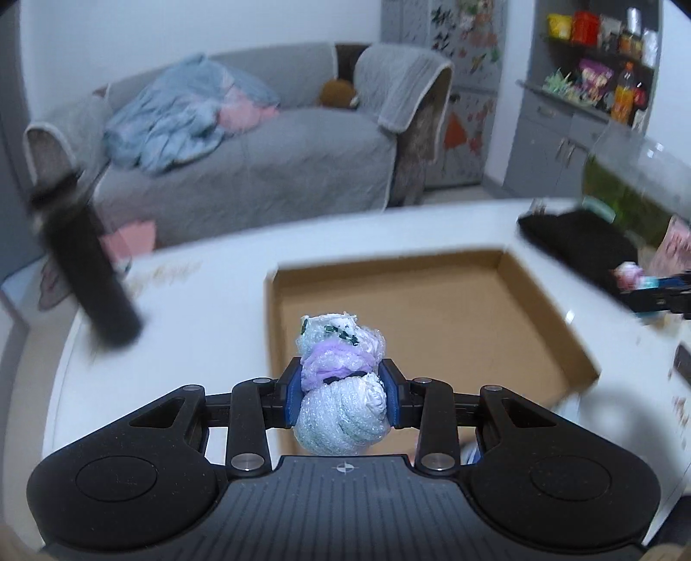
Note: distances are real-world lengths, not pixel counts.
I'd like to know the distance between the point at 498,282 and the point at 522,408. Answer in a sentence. The distance separating the point at 498,282 and the point at 522,408 is roughly 36.2cm.
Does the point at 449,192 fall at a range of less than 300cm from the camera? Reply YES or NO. YES
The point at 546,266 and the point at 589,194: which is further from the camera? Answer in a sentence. From the camera's viewpoint, the farther of the point at 546,266 and the point at 589,194 is the point at 589,194.
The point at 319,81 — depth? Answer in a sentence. Seen from the camera, the point at 319,81 lies at a depth of 129.3cm.
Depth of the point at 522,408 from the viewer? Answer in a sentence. The distance from the camera to the point at 522,408 is 7.9cm.
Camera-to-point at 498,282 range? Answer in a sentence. From the viewpoint of this photo, the point at 498,282 is 40.2cm away.
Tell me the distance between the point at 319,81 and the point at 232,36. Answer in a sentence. The distance separating the point at 319,81 and the point at 232,36 is roughly 49.6cm.
